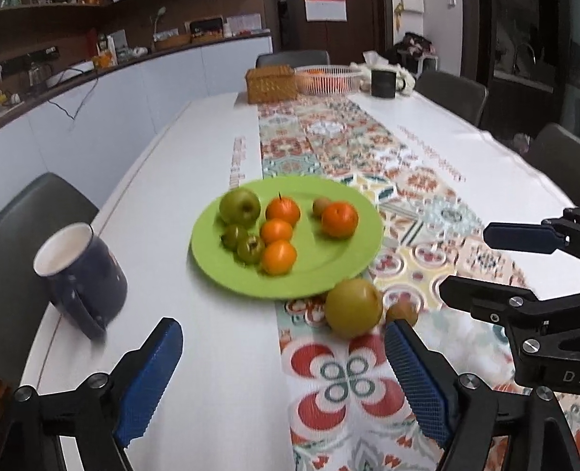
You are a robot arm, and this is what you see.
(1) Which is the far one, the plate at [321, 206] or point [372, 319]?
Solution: Farther: the plate at [321, 206]
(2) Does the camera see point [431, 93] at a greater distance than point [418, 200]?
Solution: Yes.
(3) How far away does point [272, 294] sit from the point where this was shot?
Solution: Close to 10.2 inches.
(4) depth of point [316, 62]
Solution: Estimated at 49.0 inches.
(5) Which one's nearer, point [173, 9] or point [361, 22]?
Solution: Looks like point [173, 9].
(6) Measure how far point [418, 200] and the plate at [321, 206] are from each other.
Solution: Around 6.2 inches.
